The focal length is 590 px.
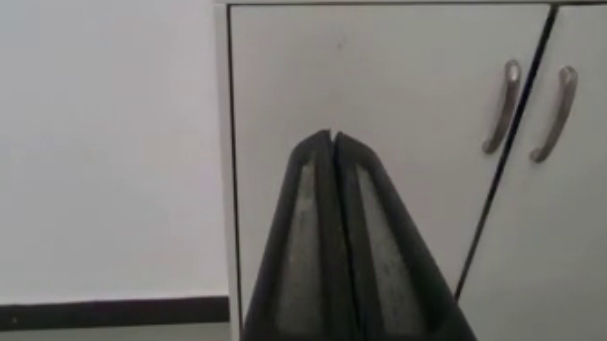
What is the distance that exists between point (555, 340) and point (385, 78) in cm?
53.6

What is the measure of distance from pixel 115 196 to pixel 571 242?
684 mm

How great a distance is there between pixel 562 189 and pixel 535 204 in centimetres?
3.2

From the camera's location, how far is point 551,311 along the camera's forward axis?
801mm

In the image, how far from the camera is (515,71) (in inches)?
21.01

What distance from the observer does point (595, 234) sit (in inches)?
27.91

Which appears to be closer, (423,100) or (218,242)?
(423,100)

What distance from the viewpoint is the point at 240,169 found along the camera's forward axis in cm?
56.4

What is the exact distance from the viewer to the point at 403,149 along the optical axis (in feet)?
1.91

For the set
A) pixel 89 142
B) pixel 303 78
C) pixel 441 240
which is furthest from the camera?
pixel 89 142

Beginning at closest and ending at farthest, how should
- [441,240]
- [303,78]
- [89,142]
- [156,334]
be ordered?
[303,78] → [441,240] → [89,142] → [156,334]

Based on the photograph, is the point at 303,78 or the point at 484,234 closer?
the point at 303,78

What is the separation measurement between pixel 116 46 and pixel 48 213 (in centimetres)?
34.5

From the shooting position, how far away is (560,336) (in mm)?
844

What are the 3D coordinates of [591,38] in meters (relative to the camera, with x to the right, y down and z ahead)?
(0.252, -0.115, 0.532)

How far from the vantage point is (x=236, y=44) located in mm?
479

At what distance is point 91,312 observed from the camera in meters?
1.14

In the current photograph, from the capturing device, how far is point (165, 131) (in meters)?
0.91

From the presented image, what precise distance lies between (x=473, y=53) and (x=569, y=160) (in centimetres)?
18.7

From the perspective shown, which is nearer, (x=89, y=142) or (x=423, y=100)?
(x=423, y=100)

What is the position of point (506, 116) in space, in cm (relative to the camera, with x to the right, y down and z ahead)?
(18.8, -5.0, 56.2)

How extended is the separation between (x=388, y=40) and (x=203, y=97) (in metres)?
0.42

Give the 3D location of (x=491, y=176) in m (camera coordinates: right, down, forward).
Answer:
(0.195, 0.007, 0.627)
